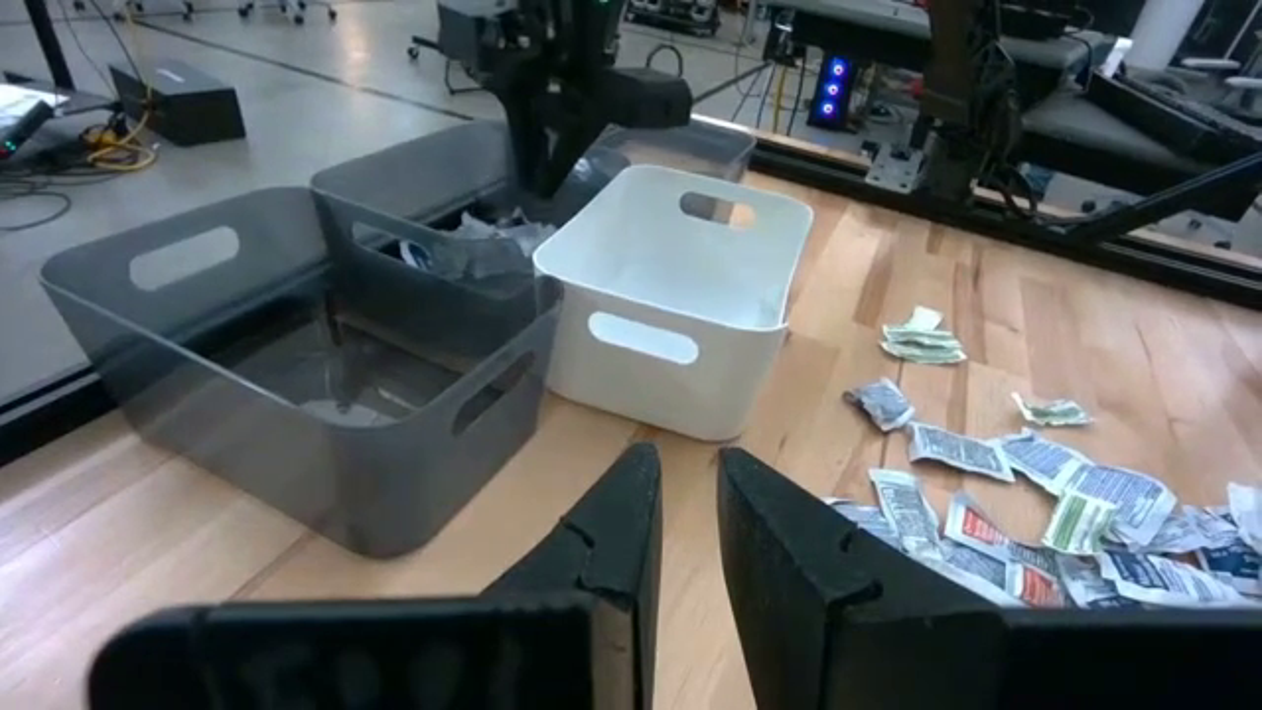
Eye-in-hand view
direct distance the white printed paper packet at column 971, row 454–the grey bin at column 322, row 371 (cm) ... 39.0
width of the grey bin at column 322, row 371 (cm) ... 22.8
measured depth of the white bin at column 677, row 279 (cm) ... 50.8
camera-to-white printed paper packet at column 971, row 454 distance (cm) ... 38.1
